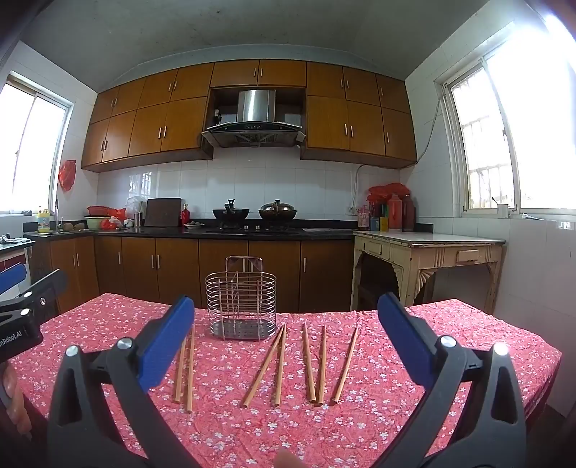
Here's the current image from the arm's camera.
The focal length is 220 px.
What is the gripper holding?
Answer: Nothing.
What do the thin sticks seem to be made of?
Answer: Wood.
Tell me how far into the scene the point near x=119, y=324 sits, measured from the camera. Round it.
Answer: 0.4 meters
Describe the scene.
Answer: A kitchen with brown cabinets, a dark countertop and a range hood is seen beyond a table covered in a red and white patterned cloth. Several thin sticks and a wire basket are on the table. Parts of black grippers with blue pads show at the edges, and bright windows are on both sides.
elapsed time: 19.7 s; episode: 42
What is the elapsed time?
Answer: The elapsed time is 19.7 s.
